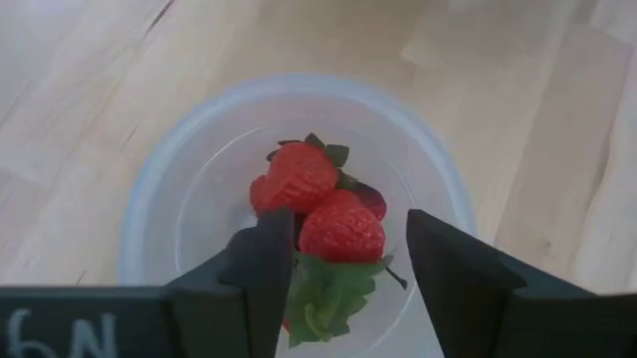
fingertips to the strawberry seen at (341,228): 0.1 inches.
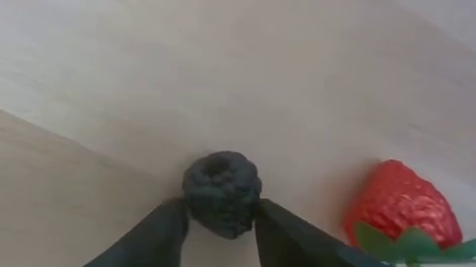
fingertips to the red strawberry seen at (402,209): 2.1 inches.
